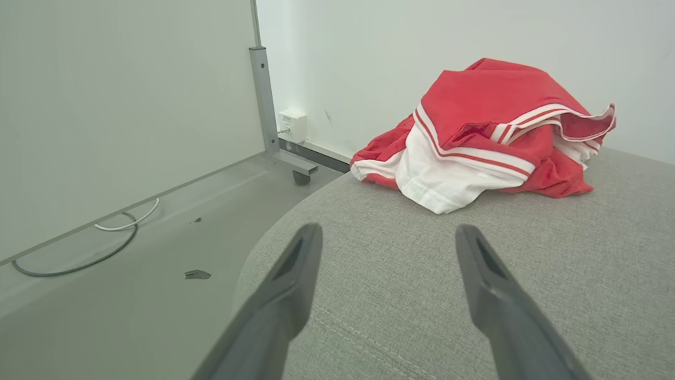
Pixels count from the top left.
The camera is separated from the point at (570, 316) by 21.4 cm.
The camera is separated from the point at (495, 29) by 69.5 cm.
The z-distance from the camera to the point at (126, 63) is 78.0 cm.
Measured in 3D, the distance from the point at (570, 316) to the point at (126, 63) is 90.8 cm.
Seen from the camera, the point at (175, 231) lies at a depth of 95.5 cm.
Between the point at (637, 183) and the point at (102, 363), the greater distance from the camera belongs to the point at (102, 363).
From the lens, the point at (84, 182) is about 79.2 cm away.
